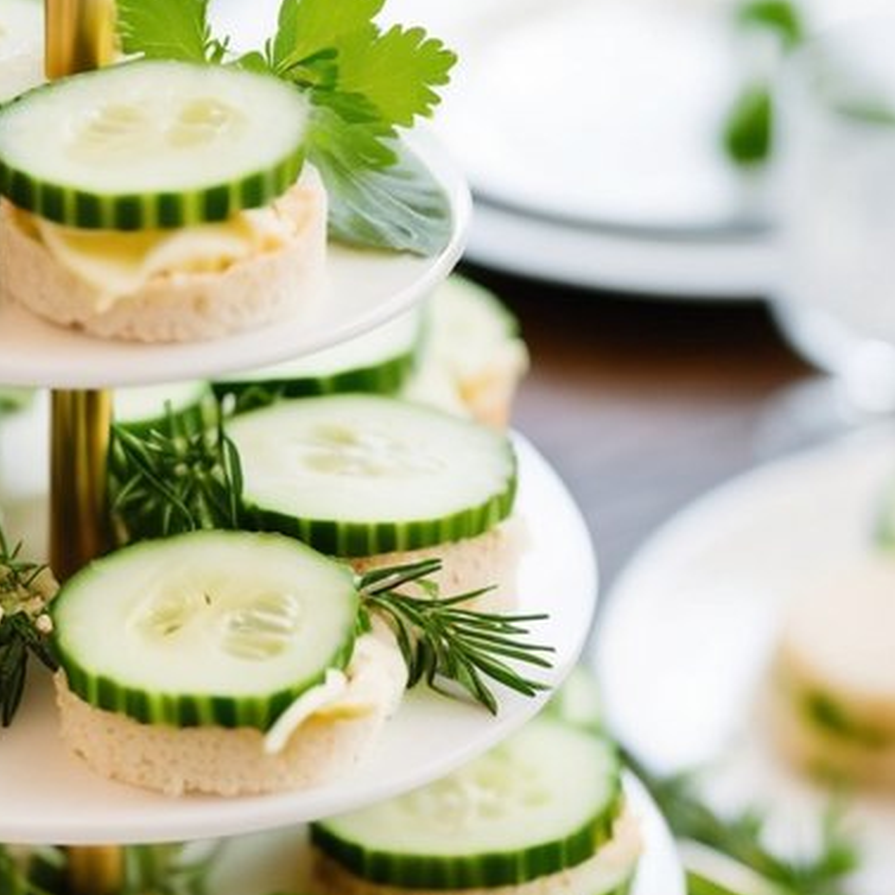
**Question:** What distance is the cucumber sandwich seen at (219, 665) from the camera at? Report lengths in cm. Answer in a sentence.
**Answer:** The cucumber sandwich seen at (219, 665) sits 75.6 centimeters from the camera.

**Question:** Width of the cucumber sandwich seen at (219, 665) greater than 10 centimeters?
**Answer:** no

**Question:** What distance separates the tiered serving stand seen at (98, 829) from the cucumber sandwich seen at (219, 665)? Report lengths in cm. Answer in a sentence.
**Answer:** The segment joining the tiered serving stand seen at (98, 829) and the cucumber sandwich seen at (219, 665) has a length of 3.1 centimeters.

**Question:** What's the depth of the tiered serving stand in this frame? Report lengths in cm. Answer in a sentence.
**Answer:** Relative to the camera, the tiered serving stand sits at a depth of 75.5 centimeters.

